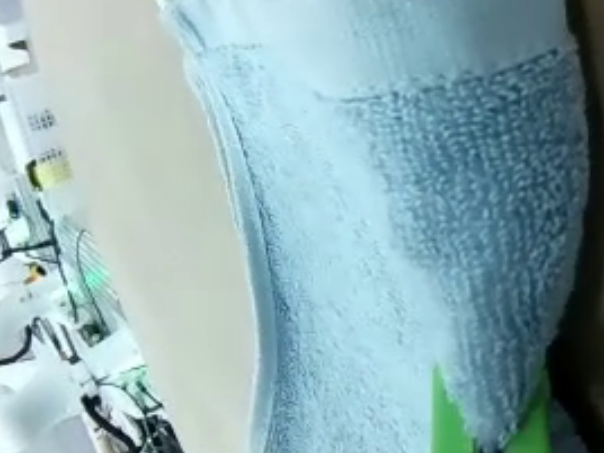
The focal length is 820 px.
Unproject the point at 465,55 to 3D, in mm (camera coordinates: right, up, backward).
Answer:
(23, 24, -112)

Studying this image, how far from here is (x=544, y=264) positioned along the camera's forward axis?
4.84 inches

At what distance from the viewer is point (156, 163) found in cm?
42.5

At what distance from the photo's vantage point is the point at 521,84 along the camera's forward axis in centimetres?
11.4

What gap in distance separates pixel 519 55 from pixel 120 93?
14.13 inches

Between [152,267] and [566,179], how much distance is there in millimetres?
441

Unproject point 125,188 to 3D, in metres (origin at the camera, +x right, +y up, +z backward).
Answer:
(-0.115, 0.024, -0.520)

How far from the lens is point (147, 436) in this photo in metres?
2.062

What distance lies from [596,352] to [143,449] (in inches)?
82.49

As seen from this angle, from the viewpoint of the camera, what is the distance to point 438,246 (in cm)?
12.2

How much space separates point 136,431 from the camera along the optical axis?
2.102 m

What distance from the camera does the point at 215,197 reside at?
35.5 cm

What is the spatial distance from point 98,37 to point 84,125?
0.131 metres

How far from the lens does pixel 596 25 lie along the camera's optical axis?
130 millimetres

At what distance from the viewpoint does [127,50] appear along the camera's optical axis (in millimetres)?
400

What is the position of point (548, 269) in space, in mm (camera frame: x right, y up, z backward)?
(38, -7, -123)

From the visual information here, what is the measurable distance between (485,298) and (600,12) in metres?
0.053
